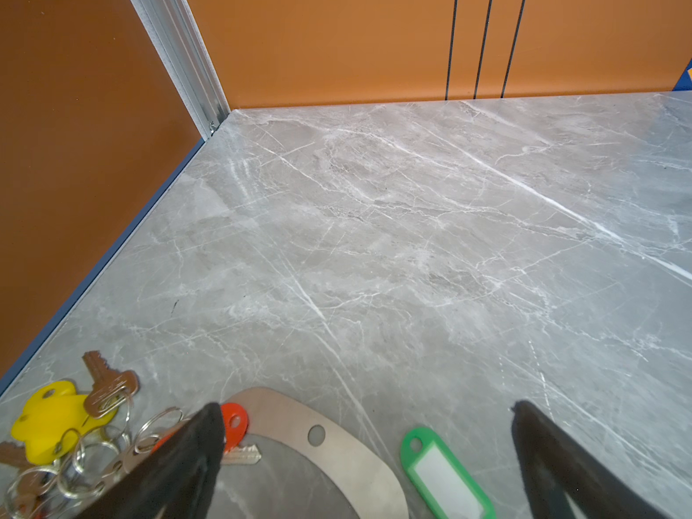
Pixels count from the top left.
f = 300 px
Would a 80 millimetres forward shift leave the gripper's fingertips short of the yellow tag at pixel column 52, row 413? Answer yes or no. No
which way from the gripper is the green tag at pixel column 451, row 492 in the image, left or right? Right
On which side of the yellow tag at pixel column 52, row 413 do the gripper's jaws appear in the photo, left or right? Right
gripper needs to back off from the green tag at pixel column 451, row 492 — up or down in the frame? Up
